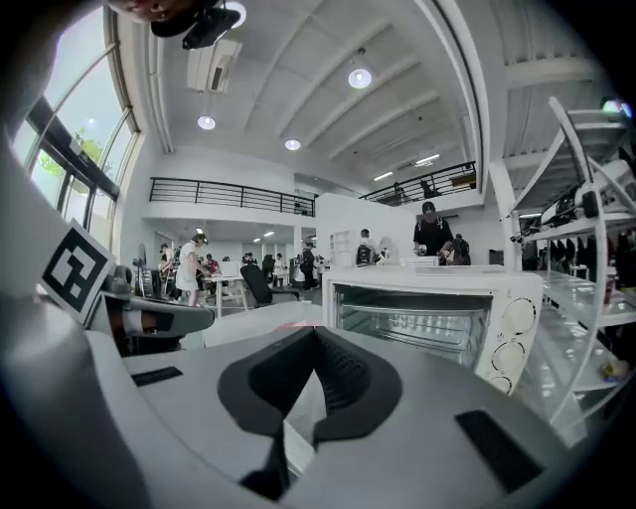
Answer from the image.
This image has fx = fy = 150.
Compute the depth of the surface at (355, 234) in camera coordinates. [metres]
4.62
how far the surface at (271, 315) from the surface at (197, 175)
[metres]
5.47
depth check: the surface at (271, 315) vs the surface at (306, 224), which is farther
surface at (306, 224)
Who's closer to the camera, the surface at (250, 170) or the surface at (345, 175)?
surface at (250, 170)
